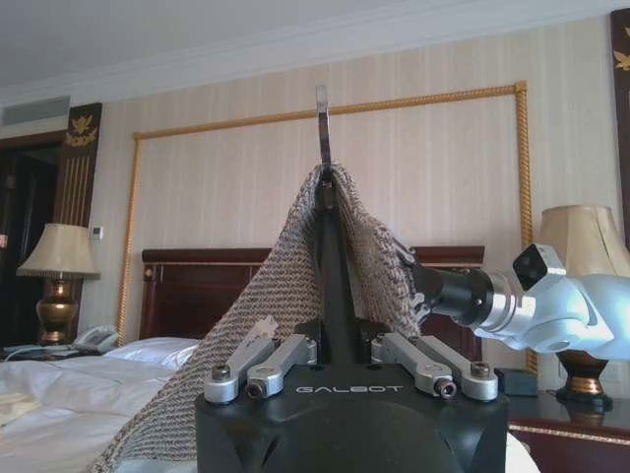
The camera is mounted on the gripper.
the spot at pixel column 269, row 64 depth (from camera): 93.6 in
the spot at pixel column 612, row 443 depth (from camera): 44.5 in
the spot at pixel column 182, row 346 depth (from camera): 74.0 in
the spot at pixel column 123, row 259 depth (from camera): 99.7 in
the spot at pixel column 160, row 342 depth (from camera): 78.9 in
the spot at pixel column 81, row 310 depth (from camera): 102.3 in
